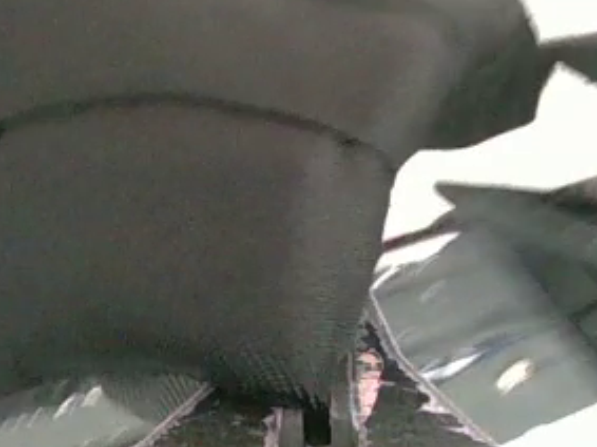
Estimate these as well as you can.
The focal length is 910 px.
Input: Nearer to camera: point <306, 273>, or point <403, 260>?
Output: Point <306, 273>
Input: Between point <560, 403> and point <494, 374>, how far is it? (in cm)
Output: Approx. 4.8 centimeters
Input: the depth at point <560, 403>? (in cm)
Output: Approx. 47.2 centimeters
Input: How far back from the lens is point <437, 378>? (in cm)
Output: Approx. 43.8 centimeters
